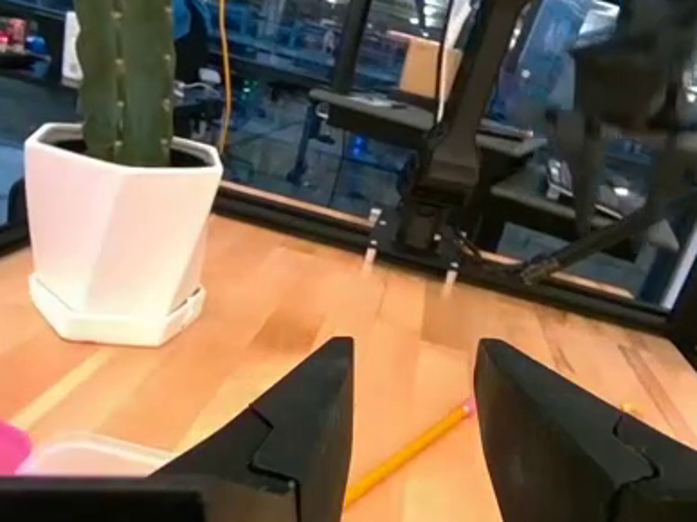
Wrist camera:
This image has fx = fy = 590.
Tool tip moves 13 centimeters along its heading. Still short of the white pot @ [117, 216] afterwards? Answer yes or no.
Yes.
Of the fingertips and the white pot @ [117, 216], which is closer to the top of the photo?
The white pot @ [117, 216] is nearer the top of the photo than the fingertips.
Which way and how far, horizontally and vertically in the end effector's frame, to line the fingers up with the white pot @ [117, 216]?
It's 0.175 meters left and 0.044 meters down in the gripper's frame.
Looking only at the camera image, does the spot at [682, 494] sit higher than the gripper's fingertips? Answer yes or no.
No.
